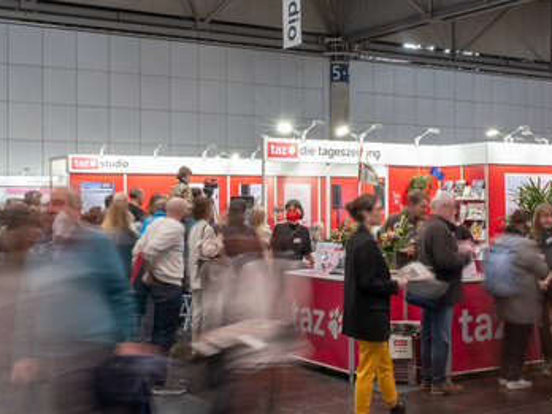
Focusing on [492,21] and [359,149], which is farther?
[492,21]

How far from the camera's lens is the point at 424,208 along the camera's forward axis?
6.33 m

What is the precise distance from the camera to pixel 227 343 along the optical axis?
3584mm

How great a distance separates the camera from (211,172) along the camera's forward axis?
537 inches

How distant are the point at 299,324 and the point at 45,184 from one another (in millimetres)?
7376

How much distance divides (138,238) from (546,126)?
15496 mm

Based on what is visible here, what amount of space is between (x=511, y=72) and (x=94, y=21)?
31.8 feet

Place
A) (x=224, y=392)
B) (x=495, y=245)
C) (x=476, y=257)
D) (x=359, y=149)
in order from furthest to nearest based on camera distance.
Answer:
(x=359, y=149)
(x=476, y=257)
(x=495, y=245)
(x=224, y=392)

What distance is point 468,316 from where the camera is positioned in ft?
22.0

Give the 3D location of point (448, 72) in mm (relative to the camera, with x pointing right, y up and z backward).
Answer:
(4084, 3207, -18692)

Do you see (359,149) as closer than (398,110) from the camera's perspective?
Yes

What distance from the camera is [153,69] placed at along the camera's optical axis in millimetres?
15947

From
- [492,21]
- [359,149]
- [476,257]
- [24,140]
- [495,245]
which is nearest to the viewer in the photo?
[495,245]

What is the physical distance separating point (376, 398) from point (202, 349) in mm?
2911

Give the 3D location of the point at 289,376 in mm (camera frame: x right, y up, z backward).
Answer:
(119, -1439, -6800)

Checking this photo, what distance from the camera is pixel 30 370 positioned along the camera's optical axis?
11.0ft

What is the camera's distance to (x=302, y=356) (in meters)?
7.43

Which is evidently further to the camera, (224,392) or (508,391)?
(508,391)

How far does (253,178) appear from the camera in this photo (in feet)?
46.3

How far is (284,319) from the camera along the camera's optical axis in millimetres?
3721

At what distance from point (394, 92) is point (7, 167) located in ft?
27.2

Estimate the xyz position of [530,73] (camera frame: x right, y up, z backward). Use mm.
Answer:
(6202, 3258, -18992)

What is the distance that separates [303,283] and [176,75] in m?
9.64
